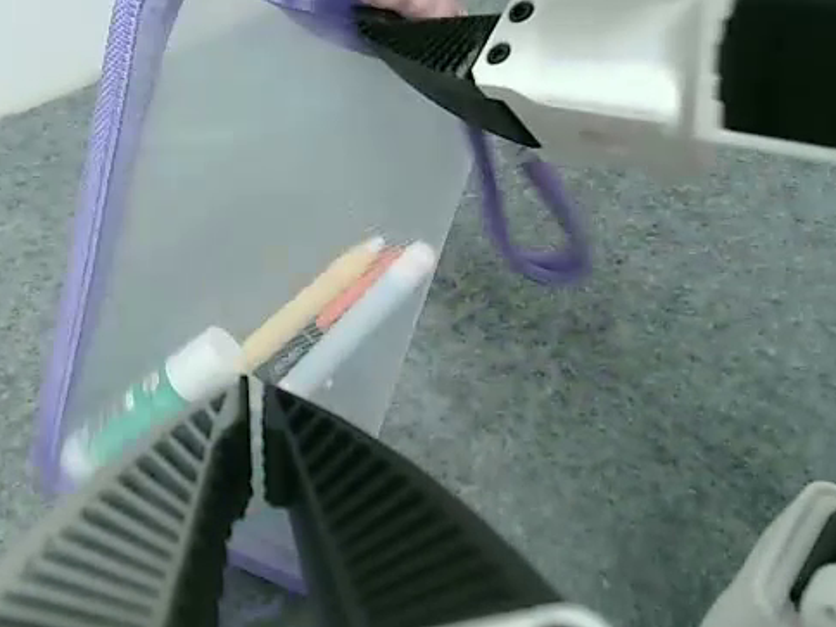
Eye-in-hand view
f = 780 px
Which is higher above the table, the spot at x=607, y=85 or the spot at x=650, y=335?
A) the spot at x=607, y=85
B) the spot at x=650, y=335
A) the spot at x=607, y=85
